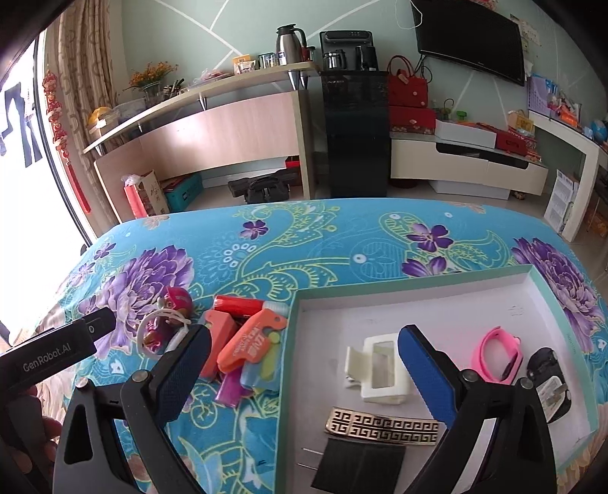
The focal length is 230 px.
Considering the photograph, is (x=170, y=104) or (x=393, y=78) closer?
(x=170, y=104)

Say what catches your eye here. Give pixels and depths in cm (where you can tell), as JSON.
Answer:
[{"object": "pink bracelet", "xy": [498, 357]}, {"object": "white clip", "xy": [380, 371], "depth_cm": 14.7}, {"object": "box", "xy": [539, 277]}]

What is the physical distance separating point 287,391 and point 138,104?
1.83m

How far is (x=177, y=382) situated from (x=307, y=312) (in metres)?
0.16

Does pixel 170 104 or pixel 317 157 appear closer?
pixel 170 104

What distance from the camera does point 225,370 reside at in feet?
0.57

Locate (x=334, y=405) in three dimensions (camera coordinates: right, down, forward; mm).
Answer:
(24, 110, 153)

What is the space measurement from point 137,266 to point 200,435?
29.1 centimetres

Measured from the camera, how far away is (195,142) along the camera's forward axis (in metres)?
1.25

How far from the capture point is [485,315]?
18.1cm

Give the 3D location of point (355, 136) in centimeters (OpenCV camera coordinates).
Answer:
(26.0, -62.3, 102.3)

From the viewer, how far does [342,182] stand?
1200 millimetres

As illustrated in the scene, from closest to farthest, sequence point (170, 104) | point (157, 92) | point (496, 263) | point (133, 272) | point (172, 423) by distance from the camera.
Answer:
point (172, 423)
point (496, 263)
point (133, 272)
point (170, 104)
point (157, 92)

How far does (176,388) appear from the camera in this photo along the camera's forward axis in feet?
0.23

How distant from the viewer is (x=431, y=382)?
0.07 m

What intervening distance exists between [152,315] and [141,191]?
1312 millimetres

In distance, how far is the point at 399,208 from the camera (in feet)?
1.09

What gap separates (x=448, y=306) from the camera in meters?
0.20
